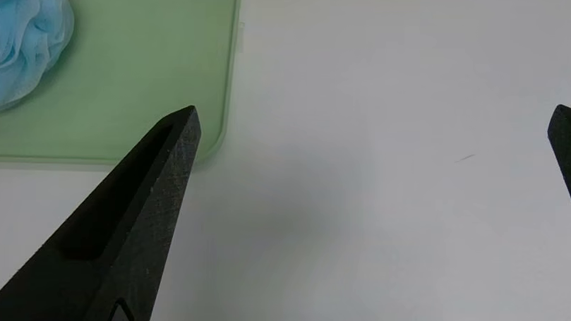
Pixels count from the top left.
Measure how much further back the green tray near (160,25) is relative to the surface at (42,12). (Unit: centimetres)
Roughly 7.5 cm.
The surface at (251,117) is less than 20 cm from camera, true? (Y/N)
N.
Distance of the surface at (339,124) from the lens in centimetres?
Roughly 37.8 cm.
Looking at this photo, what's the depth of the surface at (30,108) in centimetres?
Roughly 40.2 cm.
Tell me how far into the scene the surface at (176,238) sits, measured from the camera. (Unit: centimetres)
Roughly 36.2 cm.
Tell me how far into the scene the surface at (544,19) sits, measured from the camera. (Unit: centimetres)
Roughly 39.1 cm.
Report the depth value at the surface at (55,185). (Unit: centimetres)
Roughly 38.2 cm.
